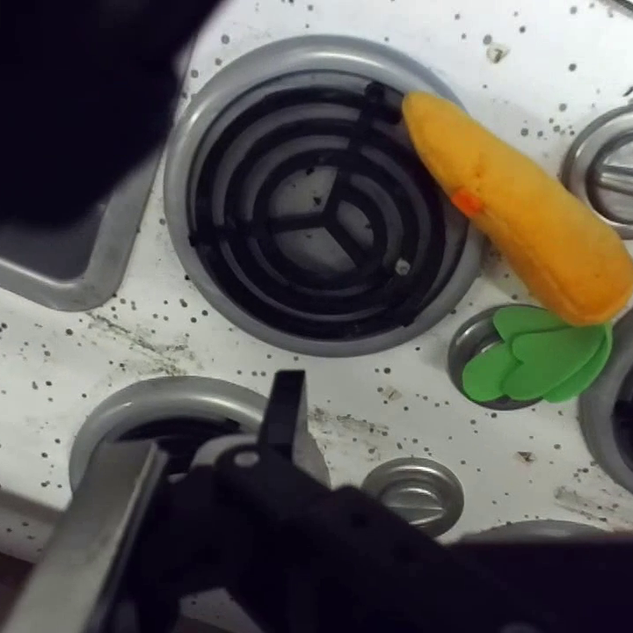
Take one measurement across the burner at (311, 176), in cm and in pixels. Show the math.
True size: about 12.5 cm
Edges: (278, 43), (355, 354)
Size in pixels = sqrt((355 - 278)^2 + (354 - 43)^2) = 320 px
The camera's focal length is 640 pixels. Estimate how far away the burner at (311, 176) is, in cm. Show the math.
Distance from the camera = focal length * true size / size in pixels = 640 * 12.5 / 320 = 25.0 cm
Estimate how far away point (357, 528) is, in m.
0.088
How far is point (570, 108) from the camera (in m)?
0.234
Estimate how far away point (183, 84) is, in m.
0.243
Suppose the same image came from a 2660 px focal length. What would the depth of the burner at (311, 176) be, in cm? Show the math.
Distance from the camera = focal length * true size / size in pixels = 2660 * 12.5 / 320 = 103.9 cm
